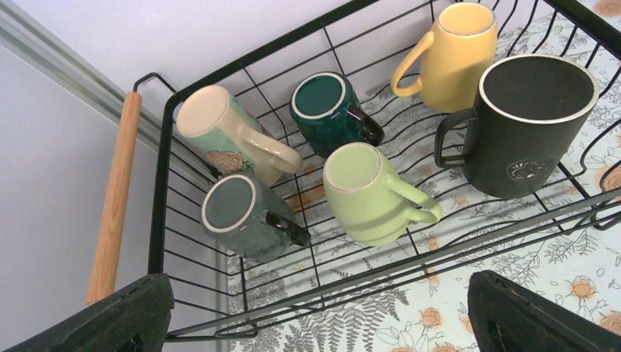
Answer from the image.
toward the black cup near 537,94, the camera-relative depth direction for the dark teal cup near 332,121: closer
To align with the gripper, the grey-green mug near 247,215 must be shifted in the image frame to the right.
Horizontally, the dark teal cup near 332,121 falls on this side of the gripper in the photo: right
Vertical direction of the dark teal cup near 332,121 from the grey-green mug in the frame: up
